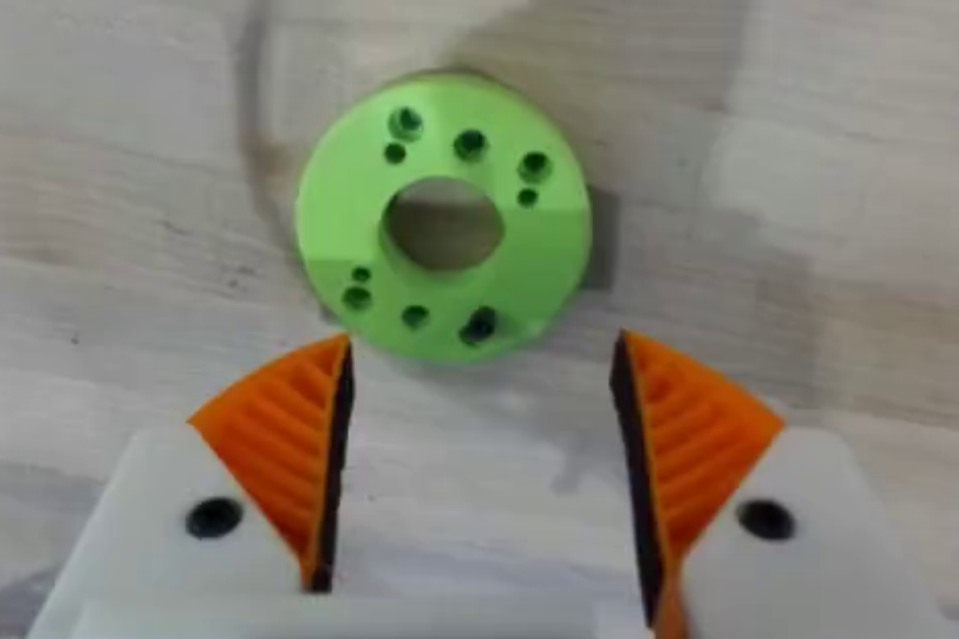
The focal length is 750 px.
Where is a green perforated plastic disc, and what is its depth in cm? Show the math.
Position in the image: (446, 127)
Endpoints: (298, 218), (589, 218)
Span in the image = 589 - 298 = 291 px
True span ≈ 8.6 cm
Distance from the camera = focal length * true span / span in the image = 750 * 8.6 / 291 = 22.2 cm
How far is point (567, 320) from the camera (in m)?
0.256
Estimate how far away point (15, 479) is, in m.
0.302
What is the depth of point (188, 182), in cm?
24.1
